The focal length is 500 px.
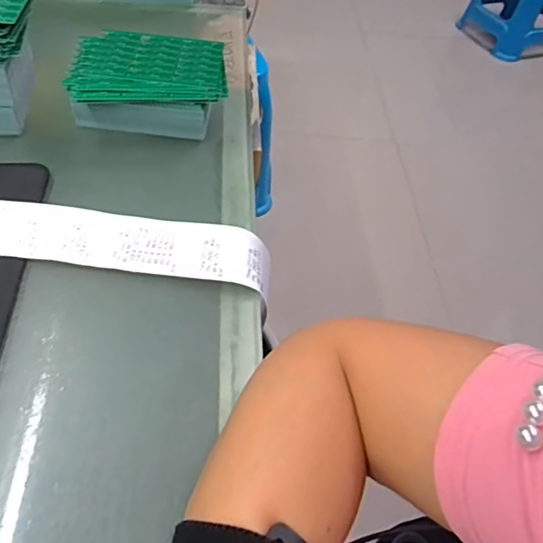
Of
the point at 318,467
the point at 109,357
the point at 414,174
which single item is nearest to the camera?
the point at 318,467

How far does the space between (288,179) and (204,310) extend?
3.492 ft

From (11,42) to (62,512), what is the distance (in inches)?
13.95

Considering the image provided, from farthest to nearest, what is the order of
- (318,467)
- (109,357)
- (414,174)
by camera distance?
(414,174) > (109,357) > (318,467)

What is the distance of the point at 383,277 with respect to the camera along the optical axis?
135.6 cm

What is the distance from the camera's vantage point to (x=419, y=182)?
1988 mm

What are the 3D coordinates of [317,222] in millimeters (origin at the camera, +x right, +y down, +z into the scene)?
(124, -137, 1390)

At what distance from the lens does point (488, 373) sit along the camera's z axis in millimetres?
242

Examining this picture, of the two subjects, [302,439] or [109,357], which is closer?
[302,439]

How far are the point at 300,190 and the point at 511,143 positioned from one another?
82.2 centimetres

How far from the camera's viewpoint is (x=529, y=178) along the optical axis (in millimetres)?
1728

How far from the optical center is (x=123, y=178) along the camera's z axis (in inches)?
17.69

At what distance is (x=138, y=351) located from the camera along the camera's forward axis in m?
0.35

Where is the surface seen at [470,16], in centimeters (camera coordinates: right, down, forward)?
(81.3, -105.0, 203.9)

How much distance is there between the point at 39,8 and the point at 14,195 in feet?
1.20

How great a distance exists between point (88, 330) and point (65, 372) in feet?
0.11

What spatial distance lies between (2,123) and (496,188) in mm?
1758

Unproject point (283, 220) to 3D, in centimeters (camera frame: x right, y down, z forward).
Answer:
(3.1, -14.4, 139.6)

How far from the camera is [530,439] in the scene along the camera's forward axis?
21.2cm

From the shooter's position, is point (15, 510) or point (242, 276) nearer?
point (15, 510)

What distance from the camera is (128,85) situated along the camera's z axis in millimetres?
438

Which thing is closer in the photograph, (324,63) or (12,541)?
(12,541)

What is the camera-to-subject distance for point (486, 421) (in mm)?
232
